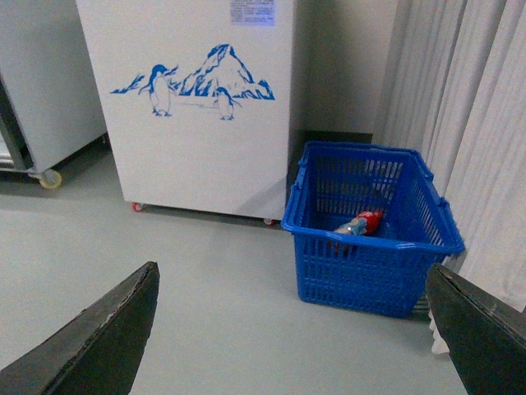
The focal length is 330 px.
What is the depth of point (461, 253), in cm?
58.6
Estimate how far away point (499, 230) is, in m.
0.485
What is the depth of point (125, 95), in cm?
81.7
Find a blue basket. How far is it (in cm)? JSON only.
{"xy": [375, 273], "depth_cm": 66.8}
